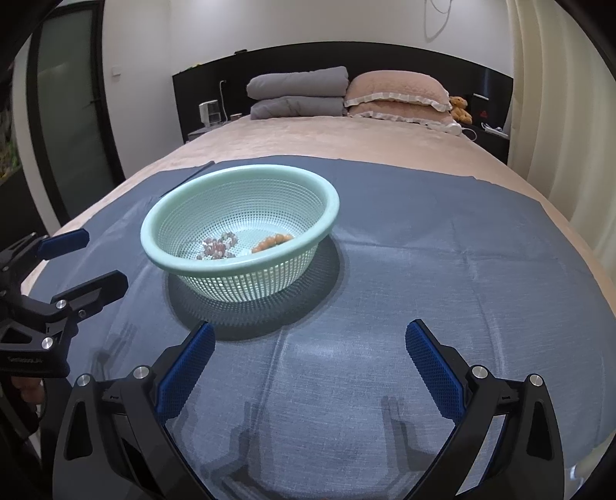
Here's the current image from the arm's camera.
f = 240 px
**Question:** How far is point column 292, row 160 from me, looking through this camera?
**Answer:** 20.2 in.

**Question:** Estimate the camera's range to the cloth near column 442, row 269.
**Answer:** 9.6 in.

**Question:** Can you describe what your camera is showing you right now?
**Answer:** I'm looking across a bed partly covered with a dark grey-blue sheet, with a pale green mesh basket holding some small items on it. At the far end are pillows and folded grey bedding against a dark headboard, with a cream curtain on the right. Black gripper parts with blue pads reach in from the bottom and left edges.

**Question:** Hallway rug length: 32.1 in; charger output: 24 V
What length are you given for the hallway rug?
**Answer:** 32.1 in

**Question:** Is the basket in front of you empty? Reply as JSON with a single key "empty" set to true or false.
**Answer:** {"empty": false}

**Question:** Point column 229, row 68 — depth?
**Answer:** 56.5 in.

